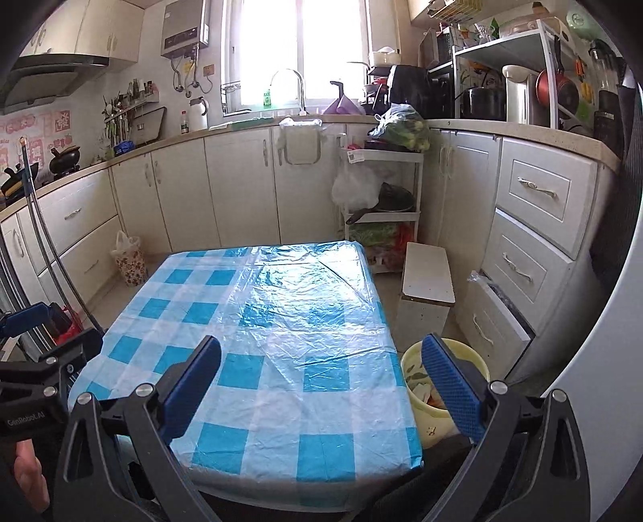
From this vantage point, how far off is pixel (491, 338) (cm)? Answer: 58.9
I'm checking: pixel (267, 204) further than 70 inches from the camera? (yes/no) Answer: no
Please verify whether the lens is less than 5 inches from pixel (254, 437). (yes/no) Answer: no
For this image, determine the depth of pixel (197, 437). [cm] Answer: 20.1
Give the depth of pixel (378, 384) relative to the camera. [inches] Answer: 10.5
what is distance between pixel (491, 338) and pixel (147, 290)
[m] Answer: 0.911
